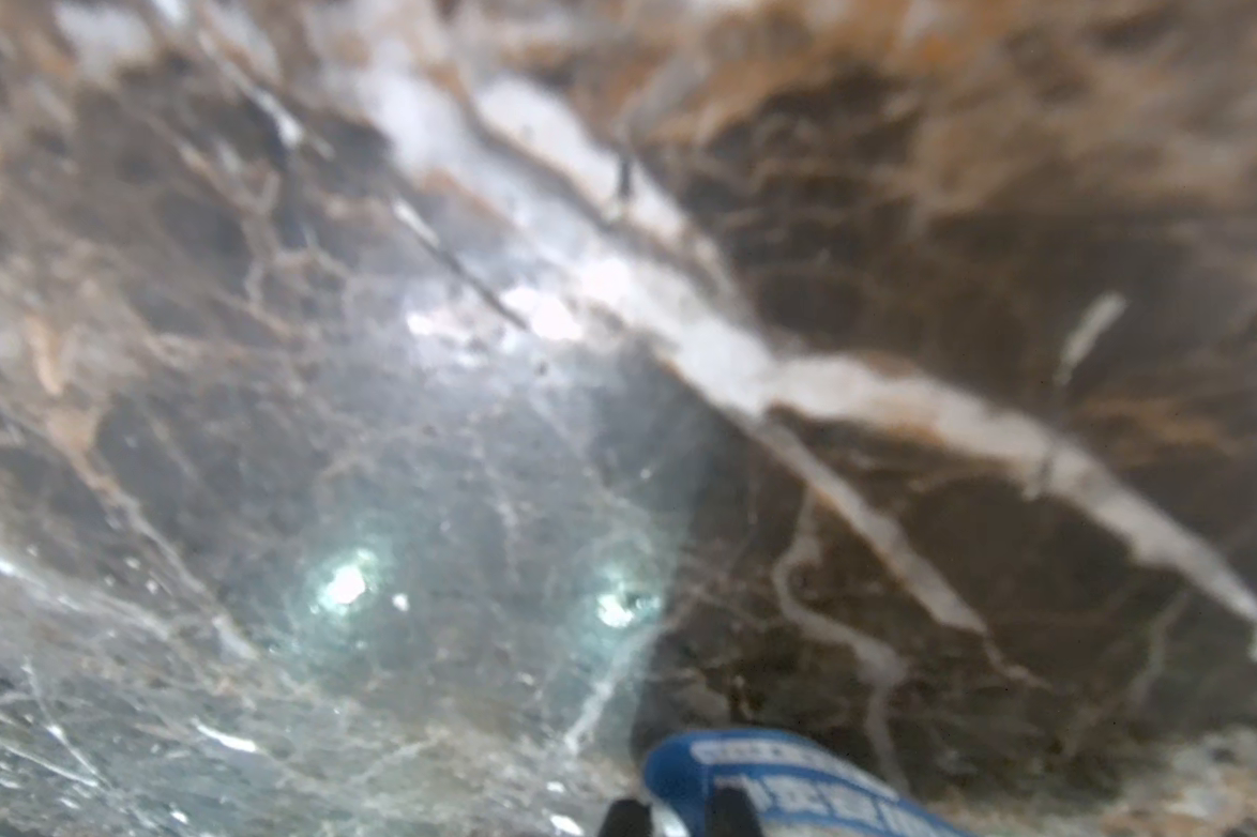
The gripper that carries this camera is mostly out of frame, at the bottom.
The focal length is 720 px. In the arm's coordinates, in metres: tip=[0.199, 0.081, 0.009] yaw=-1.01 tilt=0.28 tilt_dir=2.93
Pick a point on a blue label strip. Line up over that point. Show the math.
Blue label strip: pixel (803, 787)
Spot straight below the gripper: (682, 817)
Error right in the picture ≈ 0.014 m
Error up in the picture ≈ 0.013 m
Picture right, in the arm's axes = (cos(yaw), sin(yaw)) = (cos(-1.01), sin(-1.01)) = (0.532, -0.847)
Picture up, in the arm's axes = (-sin(yaw), cos(yaw)) = (0.847, 0.532)
Move = error right × picture right + error up × picture up = 0.014 × (0.532, -0.847) + 0.013 × (0.847, 0.532) = (0.018, -0.005) m
New position = tip + move = (0.199, 0.081) + (0.018, -0.005) = (0.217, 0.076) m
Length of the move = √(0.018² + (-0.005)²) = 0.019 m
Lined up to begin with (within 0.02 m)? 0.019 < 0.02, so yes
